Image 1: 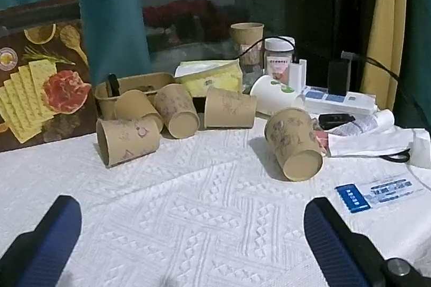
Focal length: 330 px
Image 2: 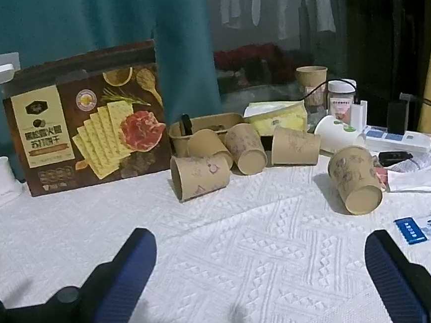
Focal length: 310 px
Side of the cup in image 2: right.
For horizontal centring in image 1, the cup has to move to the left.
